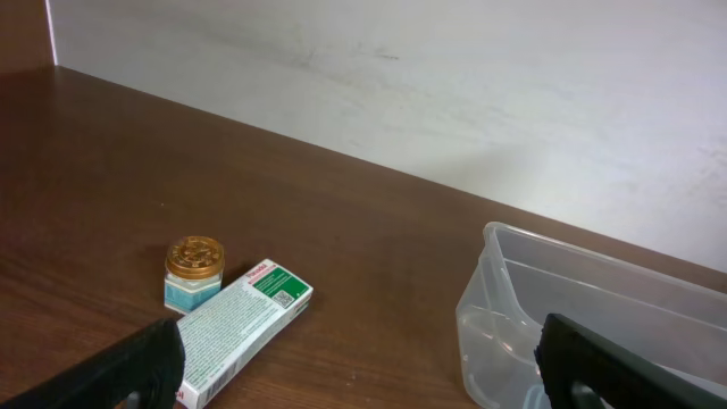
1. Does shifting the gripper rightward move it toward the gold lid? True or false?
False
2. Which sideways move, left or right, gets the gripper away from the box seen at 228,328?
Right
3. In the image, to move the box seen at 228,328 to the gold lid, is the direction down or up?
Up
